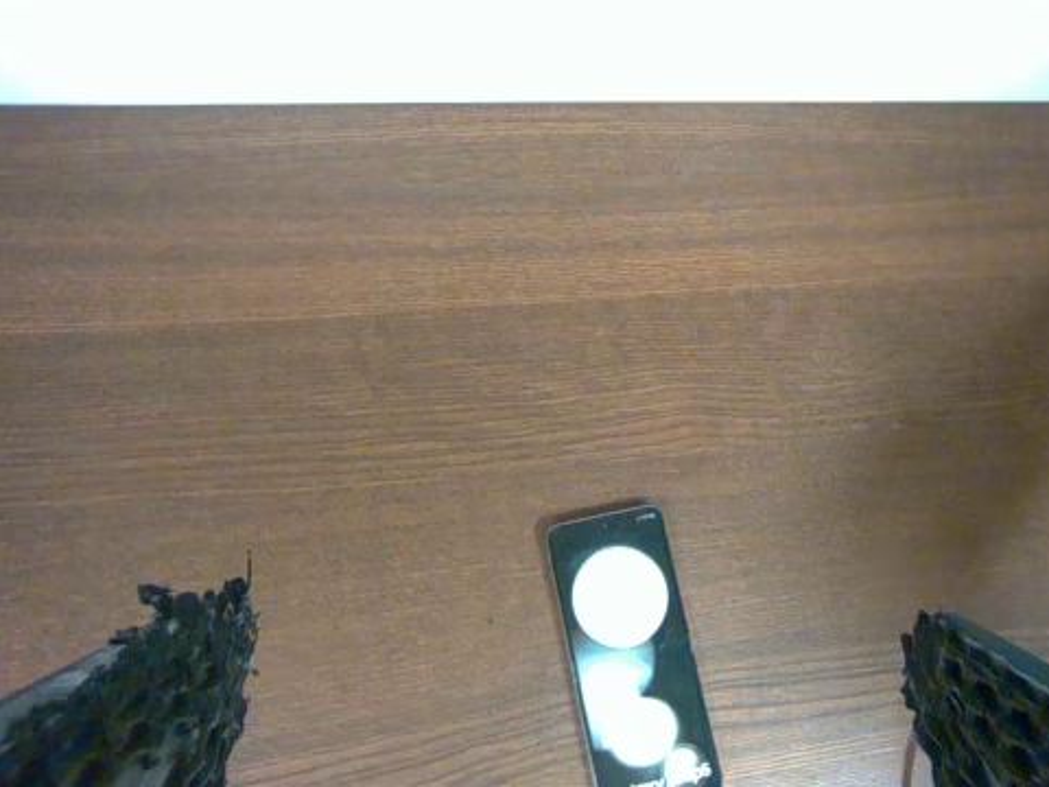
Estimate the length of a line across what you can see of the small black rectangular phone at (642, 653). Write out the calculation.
Actual span ≈ 6.9 cm
Edge pixels: (573, 668), (689, 644)
Apparent span = √((689 − 573)² + (668 − 644)²) = 118 px
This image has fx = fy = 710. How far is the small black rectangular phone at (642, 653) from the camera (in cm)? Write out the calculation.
Depth = focal length × actual span / apparent span = 710 × 6.9 / 118 = 41.5 cm
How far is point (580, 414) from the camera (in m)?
0.45
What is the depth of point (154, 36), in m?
0.40
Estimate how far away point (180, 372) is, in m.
0.41
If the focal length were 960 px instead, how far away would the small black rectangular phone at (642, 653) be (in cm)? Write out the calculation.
Depth = focal length × actual span / apparent span = 960 × 6.9 / 118 = 56.1 cm
